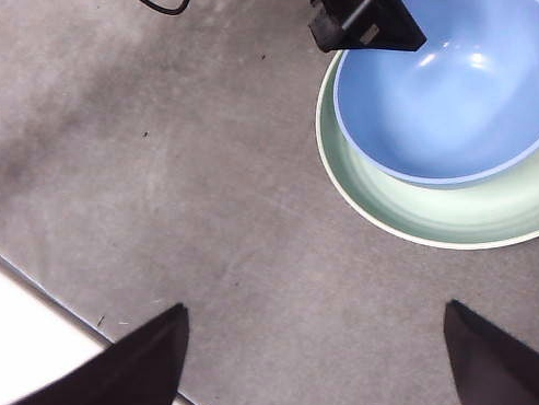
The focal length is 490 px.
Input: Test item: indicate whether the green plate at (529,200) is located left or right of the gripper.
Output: right
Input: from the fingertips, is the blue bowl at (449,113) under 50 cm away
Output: yes
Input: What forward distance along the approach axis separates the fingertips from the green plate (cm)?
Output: 17.7 cm
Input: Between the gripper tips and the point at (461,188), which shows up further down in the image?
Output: the gripper tips
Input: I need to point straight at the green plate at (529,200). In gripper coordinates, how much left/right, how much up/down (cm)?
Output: right 13.0 cm and down 3.8 cm
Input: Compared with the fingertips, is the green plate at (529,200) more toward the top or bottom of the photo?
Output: top
